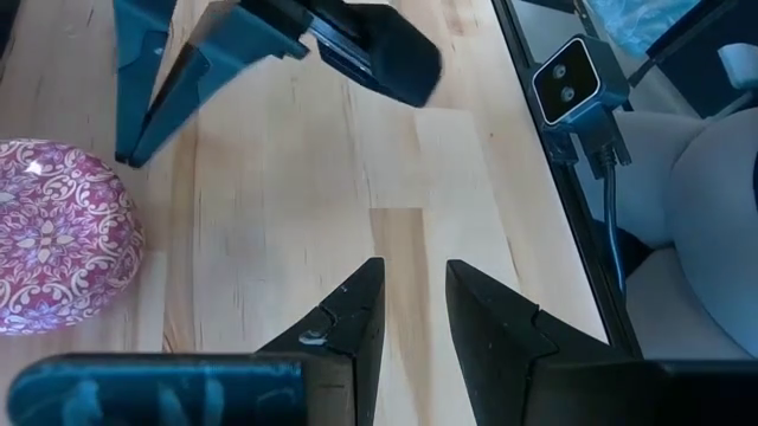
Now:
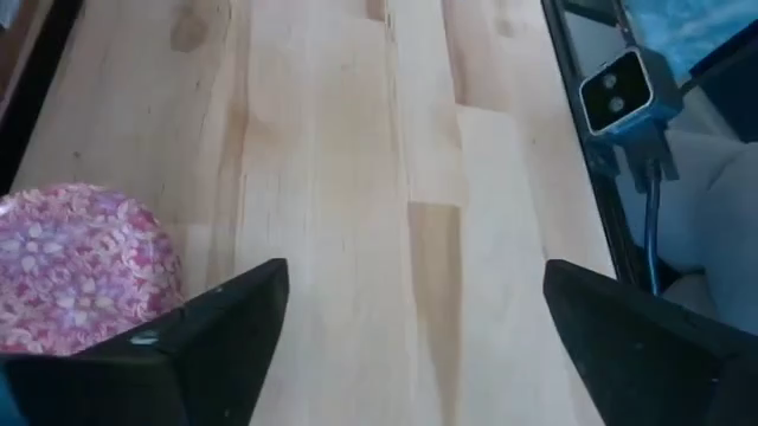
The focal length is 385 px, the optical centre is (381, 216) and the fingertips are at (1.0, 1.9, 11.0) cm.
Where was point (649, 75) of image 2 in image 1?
[595, 63]
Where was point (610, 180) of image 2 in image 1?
[569, 168]
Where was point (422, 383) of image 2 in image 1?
[395, 391]
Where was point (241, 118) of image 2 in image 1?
[191, 140]
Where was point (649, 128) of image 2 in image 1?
[600, 115]
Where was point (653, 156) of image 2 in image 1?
[606, 142]
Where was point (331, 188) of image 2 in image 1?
[289, 201]
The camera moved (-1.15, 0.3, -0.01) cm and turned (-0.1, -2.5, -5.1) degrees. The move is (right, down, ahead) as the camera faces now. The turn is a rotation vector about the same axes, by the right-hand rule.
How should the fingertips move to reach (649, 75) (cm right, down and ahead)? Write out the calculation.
Same point in image 1: (595, 63)
Lens distortion: small, but the point shifts too little to triangulate reliably
Depth by eye ≈ 22.5 cm
Right of the camera ≈ 15.9 cm
Down from the camera ≈ -8.4 cm
From the fingertips = (right, down, depth) − fingertips = (15.9, -8.4, 22.5) − (1.0, 1.9, 11.0) = (14.9, -10.3, 11.5) cm
Between the fingers? no
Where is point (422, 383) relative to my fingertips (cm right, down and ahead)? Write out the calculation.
Same point in image 1: (395, 391)
Lens distortion: small
With the camera's turn undone = (395, 391) rotated by (0.1, 2.5, 5.1) degrees = (396, 392)
Shift in x = 396 − 422 = -26 px
Pixels from centre = 396 − 381 = 15 px
Depth = (focal length × move right − pixels from centre × move ahead) ÷ shift = (385 × (-1.15) − 15 × (-0.01)) ÷ (-26) = (-442.75 − (-0.15)) ÷ (-26) = -442.6 ÷ (-26) = 17.0 cm
Right of the camera = (x − centre x) × depth ÷ focal length = (422 − 381) × 17.0 ÷ 385 = 1.8 cm
Down from the camera = (y − centre y) × depth ÷ focal length = (383 − 216) × 17.0 ÷ 385 = 7.4 cm
From the fingertips = (right, down, depth) − fingertips = (1.8, 7.4, 17.0) − (1.0, 1.9, 11.0) = (0.8, 5.5, 6.0) cm
Between the fingers? no
